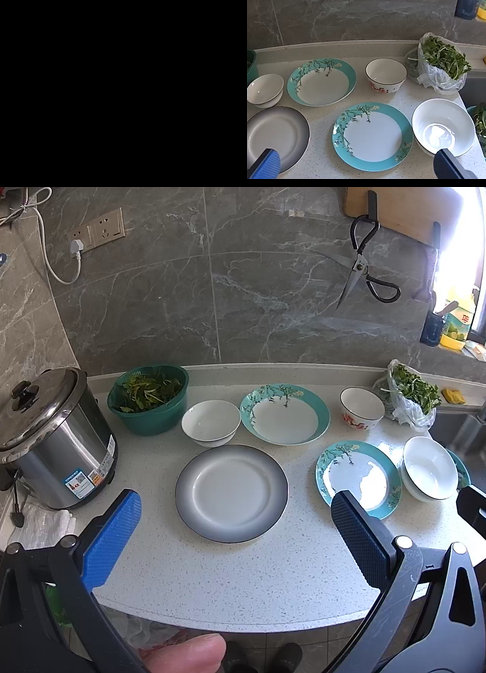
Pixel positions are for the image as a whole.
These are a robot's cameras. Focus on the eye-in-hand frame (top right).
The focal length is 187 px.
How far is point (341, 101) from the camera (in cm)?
50.1
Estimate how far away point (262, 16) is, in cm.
51.2
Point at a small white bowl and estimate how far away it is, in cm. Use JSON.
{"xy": [264, 89], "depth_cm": 50.0}
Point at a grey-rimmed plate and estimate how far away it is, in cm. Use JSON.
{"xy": [274, 135], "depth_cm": 42.6}
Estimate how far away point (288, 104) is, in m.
0.502
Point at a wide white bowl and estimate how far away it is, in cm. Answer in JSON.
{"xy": [443, 131], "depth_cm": 42.5}
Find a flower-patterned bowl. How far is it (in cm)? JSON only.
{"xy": [386, 74], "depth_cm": 53.5}
